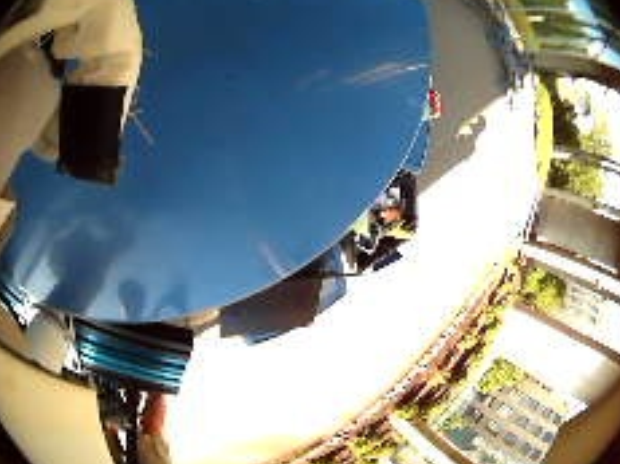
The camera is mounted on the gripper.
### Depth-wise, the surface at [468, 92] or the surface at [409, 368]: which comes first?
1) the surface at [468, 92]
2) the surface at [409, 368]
1

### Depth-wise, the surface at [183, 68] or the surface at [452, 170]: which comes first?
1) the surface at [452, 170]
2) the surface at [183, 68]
2

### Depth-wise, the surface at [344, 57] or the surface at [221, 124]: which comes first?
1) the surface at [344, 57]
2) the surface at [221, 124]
2

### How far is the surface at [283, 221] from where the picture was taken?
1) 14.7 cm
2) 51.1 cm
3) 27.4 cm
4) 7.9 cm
3

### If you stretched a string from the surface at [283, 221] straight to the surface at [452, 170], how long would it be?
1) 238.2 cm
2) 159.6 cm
1

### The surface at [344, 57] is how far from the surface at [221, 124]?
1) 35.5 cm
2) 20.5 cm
2

